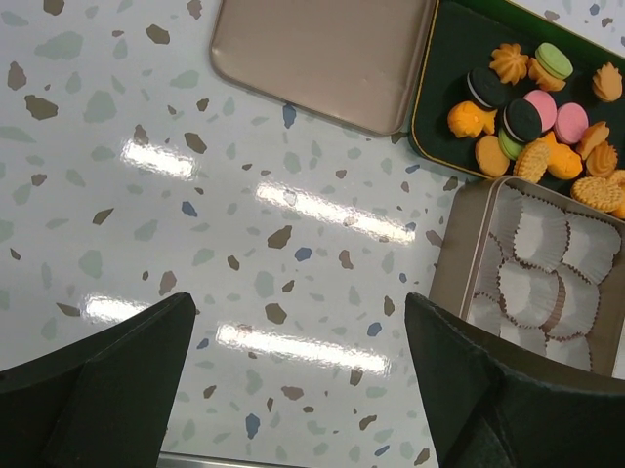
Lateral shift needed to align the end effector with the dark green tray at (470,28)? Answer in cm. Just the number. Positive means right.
+17
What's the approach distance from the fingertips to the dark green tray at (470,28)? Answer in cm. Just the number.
34
